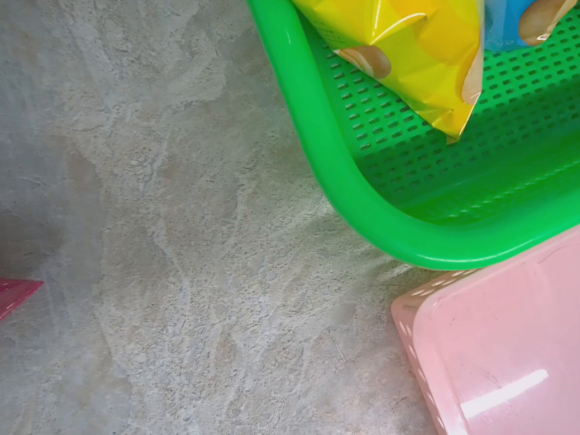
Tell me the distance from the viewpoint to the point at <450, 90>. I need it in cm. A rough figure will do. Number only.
20
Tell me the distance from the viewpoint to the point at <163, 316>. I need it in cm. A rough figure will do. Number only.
23
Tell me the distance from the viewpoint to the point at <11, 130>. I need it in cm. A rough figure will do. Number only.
24
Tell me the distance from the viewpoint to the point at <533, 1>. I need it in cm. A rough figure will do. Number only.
19
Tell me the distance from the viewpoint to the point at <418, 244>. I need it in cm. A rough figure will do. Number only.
14
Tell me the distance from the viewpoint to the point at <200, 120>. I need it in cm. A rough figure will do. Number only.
24
